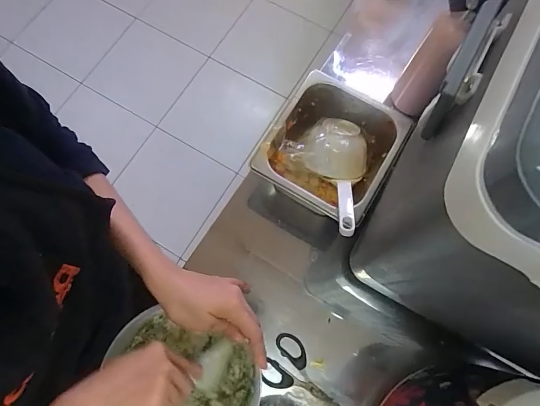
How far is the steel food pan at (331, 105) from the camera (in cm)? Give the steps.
Endpoints: (359, 92), (299, 202)
Actual size ≈ 17.7 cm
Apparent size = √((359 - 299)² + (202 - 92)²) = 125 px
Focal length ≈ 370 px
Depth = focal length · actual size / apparent size = 370 · 17.7 / 125 = 52.4 cm
